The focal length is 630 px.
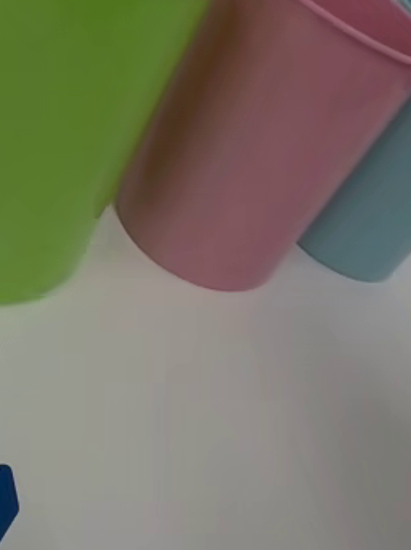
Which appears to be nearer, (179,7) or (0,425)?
(179,7)

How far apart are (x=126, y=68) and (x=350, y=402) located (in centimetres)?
30.0

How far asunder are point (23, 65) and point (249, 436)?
0.841 ft

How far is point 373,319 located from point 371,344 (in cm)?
3.8

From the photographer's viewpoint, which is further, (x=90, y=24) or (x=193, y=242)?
(x=193, y=242)

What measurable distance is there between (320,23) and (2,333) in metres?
0.26

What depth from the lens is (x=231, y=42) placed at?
0.39 metres

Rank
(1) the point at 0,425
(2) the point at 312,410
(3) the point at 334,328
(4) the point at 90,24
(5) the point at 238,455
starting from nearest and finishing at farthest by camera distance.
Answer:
(4) the point at 90,24 < (1) the point at 0,425 < (5) the point at 238,455 < (2) the point at 312,410 < (3) the point at 334,328

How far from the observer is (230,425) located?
409 mm

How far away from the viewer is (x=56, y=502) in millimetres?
325

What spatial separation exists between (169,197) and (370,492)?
25.1 centimetres

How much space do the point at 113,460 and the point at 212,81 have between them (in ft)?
0.79

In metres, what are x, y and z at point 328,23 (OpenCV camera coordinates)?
(0.069, -0.141, 0.355)

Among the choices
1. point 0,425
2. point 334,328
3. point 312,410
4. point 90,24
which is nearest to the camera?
point 90,24

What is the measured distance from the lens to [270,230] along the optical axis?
46.6 centimetres

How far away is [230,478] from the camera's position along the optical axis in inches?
14.91

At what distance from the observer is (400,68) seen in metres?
0.38

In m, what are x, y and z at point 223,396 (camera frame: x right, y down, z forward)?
(0.013, 0.082, 0.426)

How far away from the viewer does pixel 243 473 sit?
0.39 metres

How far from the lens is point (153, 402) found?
0.40 m

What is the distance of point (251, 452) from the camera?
1.310 feet

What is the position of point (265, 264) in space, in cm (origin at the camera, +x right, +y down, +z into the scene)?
(4.8, -0.8, 50.1)

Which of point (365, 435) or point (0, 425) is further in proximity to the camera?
point (365, 435)
